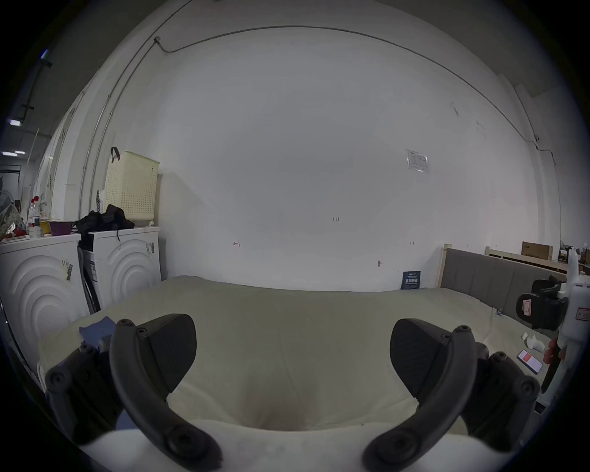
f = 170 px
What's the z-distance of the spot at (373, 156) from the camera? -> 107.2 cm.
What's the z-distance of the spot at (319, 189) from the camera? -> 109.4 cm.
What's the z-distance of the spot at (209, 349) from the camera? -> 43.2 cm.
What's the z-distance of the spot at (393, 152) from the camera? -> 106.6 cm.
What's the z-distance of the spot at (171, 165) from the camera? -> 108.8 cm.
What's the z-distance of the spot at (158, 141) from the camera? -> 106.8 cm.
